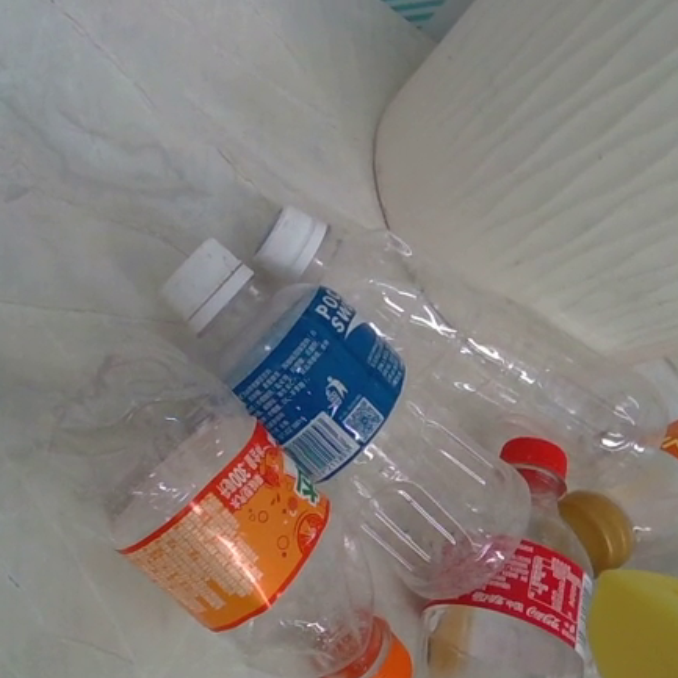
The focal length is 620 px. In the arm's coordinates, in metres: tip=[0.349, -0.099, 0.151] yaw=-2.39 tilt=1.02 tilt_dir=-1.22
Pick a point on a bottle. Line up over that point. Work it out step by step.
Bottle: pixel (310, 368)
Spot straight below the gripper: (58, 635)
Error right in the picture ≈ 0.055 m
Error up in the picture ≈ 0.081 m
Picture right, in the arm's axes = (cos(yaw), sin(yaw)) = (cos(-2.39), sin(-2.39)) = (-0.731, -0.683)
Picture up, in the arm's axes = (-sin(yaw), cos(yaw)) = (0.683, -0.731)
Move = error right × picture right + error up × picture up = 0.055 × (-0.731, -0.683) + 0.081 × (0.683, -0.731) = (0.015, -0.097) m
Goal = tip + move = (0.349, -0.099) + (0.015, -0.097) = (0.364, -0.196) m
Distance to move = √(0.015² + (-0.097)²) = 0.098 m
Already lined up (within 0.02 m)? 0.098 ≥ 0.02, so no
